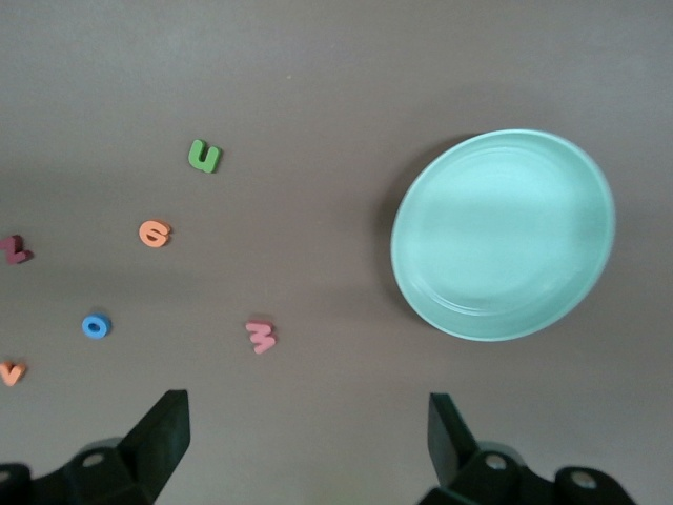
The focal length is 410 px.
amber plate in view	No
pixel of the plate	503,234
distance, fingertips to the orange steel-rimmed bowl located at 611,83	Can't see any orange steel-rimmed bowl
